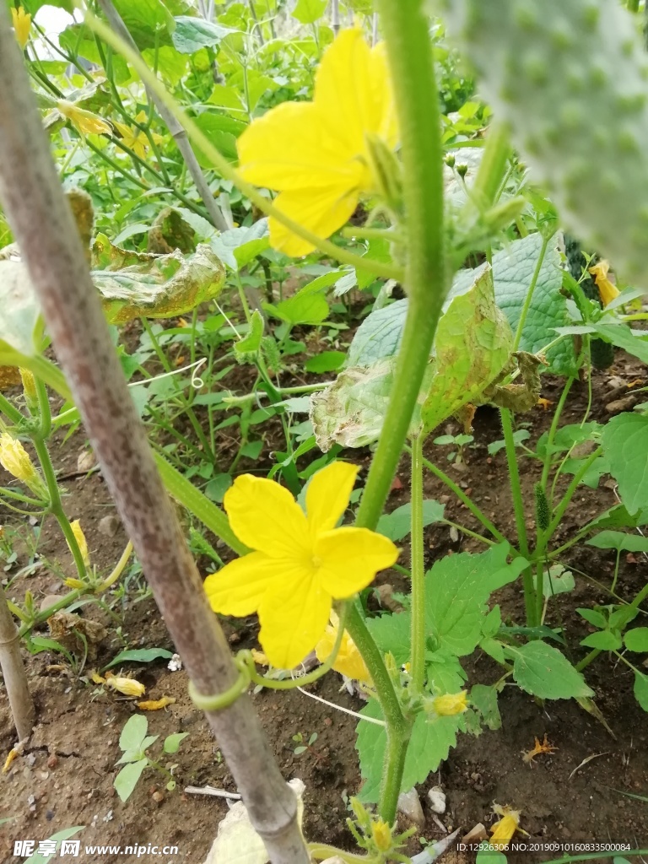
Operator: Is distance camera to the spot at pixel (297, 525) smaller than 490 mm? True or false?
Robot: True
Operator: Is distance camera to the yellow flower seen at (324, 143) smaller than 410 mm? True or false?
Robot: True
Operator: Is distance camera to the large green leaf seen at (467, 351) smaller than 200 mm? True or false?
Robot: False
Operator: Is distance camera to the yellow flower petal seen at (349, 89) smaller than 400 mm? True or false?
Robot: True
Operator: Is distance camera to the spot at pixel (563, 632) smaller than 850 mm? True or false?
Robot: True
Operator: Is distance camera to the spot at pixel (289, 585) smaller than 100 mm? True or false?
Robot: False
